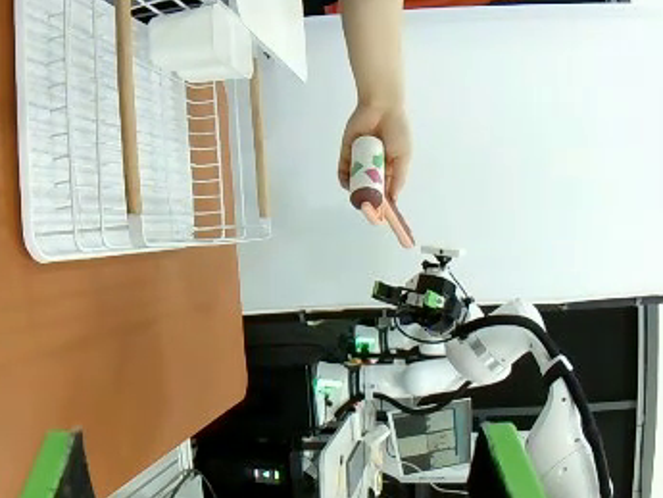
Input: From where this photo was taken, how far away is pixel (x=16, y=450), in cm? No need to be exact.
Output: 59 cm
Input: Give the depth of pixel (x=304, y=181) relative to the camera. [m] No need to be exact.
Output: 2.00 m
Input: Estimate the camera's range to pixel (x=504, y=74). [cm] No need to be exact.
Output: 188 cm
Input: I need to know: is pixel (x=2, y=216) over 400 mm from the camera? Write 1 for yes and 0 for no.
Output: 1
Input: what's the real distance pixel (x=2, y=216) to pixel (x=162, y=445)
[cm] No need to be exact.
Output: 43 cm
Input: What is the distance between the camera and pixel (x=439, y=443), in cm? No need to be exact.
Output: 301 cm
